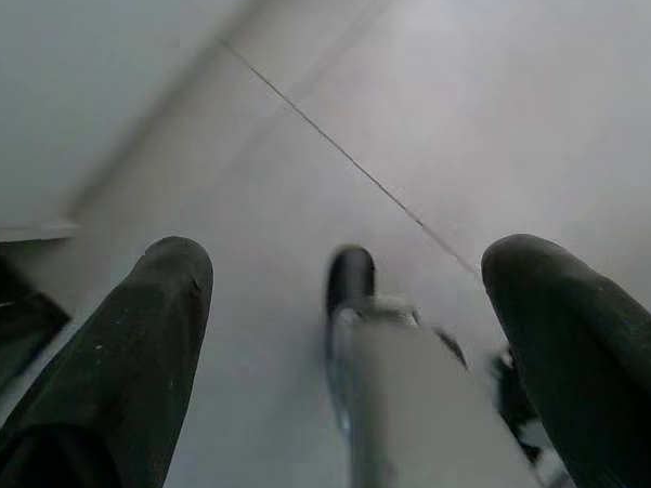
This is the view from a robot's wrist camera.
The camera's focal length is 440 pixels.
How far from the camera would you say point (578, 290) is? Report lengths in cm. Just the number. 7.5
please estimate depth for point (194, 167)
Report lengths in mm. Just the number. 606
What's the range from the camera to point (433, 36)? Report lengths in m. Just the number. 0.597
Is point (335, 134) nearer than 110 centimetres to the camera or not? yep
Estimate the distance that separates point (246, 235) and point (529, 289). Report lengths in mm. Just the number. 545
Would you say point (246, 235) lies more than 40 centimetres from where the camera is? yep
